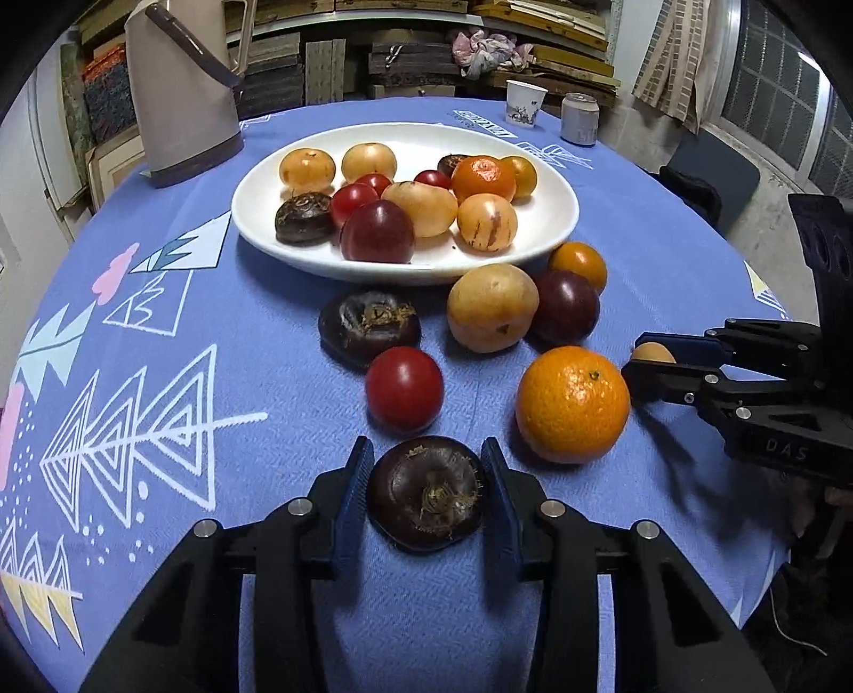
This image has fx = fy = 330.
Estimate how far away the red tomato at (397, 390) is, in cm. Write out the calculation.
Physical size ≈ 2.9 cm
Opposite edges: (366, 394), (443, 385)
Size in pixels = √((443 - 366)² + (394 - 385)²) = 78 px
Depth = focal length · physical size / size in pixels = 330 · 2.9 / 78 = 12.3 cm
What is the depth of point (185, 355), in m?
0.146
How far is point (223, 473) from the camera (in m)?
0.114
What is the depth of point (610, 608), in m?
0.088
